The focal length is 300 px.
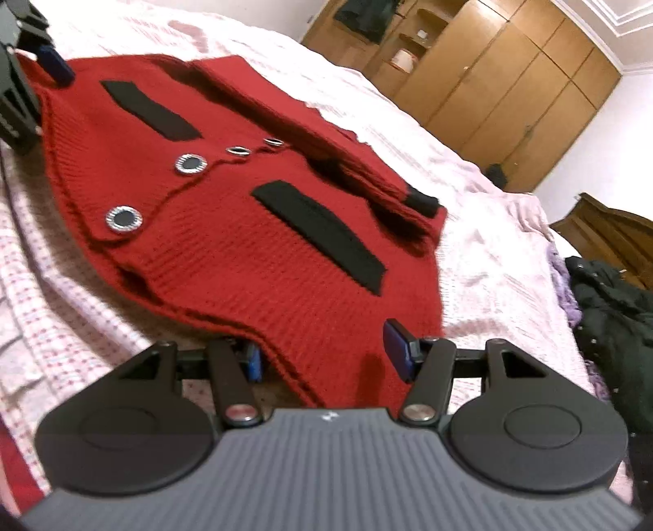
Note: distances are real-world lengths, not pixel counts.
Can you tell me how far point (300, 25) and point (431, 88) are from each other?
183.3 centimetres

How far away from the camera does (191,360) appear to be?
0.278ft

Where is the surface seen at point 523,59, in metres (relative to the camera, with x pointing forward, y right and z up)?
(1.886, 1.713, 1.777)

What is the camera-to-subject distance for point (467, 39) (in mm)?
2021

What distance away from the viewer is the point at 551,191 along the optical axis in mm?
2145

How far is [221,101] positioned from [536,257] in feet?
2.566

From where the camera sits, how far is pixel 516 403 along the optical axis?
0.054 meters

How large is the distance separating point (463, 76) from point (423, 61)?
39.8cm

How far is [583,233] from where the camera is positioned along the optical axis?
1.266 m

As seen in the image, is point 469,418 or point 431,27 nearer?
point 469,418

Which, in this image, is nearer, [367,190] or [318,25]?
[367,190]

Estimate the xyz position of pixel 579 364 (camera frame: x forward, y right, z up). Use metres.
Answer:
(0.469, 0.539, -0.235)

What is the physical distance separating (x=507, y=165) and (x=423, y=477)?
2.962m

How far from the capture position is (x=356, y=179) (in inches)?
12.63

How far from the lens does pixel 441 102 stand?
93.91 inches

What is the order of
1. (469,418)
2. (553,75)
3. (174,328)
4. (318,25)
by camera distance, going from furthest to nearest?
1. (318,25)
2. (553,75)
3. (174,328)
4. (469,418)

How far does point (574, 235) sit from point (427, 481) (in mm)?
1870

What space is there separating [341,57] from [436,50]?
1.296 m

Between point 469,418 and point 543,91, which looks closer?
point 469,418

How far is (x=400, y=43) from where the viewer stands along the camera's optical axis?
2.712 metres

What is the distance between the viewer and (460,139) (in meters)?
2.450

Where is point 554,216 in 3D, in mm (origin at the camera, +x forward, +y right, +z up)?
(1924, 1756, 321)

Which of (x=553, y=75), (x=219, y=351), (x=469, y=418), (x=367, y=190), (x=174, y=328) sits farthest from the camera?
(x=553, y=75)
